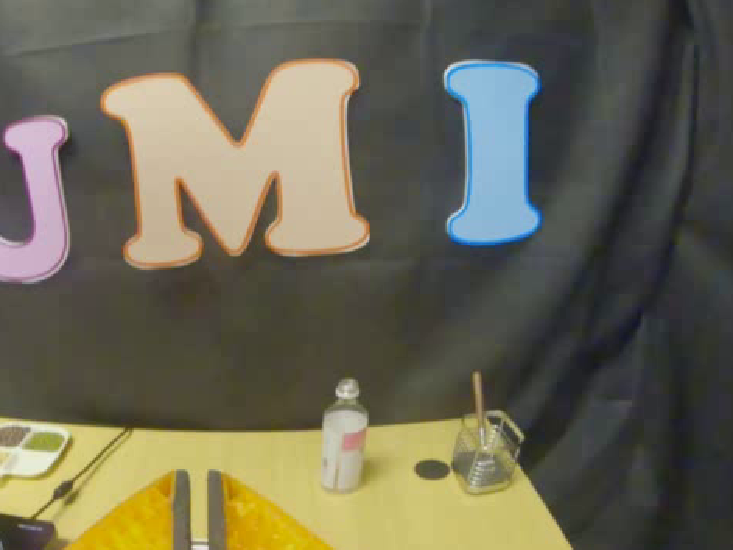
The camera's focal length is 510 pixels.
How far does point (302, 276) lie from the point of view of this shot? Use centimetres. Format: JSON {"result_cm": 74.1}
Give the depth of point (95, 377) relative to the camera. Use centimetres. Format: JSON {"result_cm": 71.6}
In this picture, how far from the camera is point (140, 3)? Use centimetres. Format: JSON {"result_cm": 59.5}
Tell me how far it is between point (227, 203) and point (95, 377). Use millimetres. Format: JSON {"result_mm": 401}
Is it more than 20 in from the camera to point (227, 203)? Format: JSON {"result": true}
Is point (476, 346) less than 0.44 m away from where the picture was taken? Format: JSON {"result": false}
